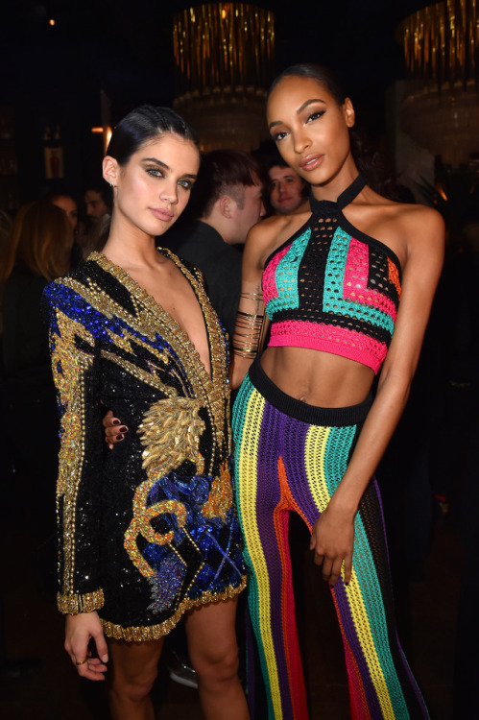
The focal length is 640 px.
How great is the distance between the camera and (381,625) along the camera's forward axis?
4.89 feet

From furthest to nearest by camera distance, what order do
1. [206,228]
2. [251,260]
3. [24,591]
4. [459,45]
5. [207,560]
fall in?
1. [459,45]
2. [24,591]
3. [206,228]
4. [251,260]
5. [207,560]

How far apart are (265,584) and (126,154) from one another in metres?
1.10

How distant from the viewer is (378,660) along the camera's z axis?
149cm

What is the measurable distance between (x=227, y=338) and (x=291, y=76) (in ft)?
2.08

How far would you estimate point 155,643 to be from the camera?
1.40 m

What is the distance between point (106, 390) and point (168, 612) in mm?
495

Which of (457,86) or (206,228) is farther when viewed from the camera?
(457,86)

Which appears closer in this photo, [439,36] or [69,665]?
[69,665]

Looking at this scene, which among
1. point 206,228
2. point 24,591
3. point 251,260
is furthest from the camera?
point 24,591

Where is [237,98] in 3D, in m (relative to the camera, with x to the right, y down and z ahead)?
(-0.01, -1.64, 4.01)

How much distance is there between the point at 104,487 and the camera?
1.36 m

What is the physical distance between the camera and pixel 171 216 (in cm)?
139

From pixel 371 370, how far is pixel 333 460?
0.23 meters

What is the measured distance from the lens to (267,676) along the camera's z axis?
1.72 m

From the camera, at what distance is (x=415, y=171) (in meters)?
6.96

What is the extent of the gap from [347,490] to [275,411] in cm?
26

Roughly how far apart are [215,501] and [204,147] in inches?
134

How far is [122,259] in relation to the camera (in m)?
1.42

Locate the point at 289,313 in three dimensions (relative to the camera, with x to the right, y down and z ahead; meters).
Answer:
(0.12, -0.11, 1.55)

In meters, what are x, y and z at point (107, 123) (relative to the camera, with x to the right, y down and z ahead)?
(-1.42, -2.56, 6.93)

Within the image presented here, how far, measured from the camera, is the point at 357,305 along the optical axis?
4.77ft

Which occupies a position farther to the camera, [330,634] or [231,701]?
[330,634]
